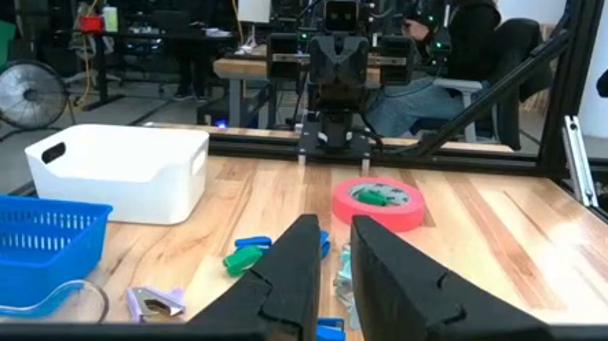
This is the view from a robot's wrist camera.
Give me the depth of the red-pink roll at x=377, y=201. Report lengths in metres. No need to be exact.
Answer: 0.6
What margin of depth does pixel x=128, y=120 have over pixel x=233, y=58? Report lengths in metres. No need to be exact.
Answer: 1.7
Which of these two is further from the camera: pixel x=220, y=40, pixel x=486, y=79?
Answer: pixel x=220, y=40
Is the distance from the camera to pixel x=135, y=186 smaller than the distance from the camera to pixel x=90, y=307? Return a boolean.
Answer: false
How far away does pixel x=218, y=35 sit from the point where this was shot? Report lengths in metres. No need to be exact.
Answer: 3.5
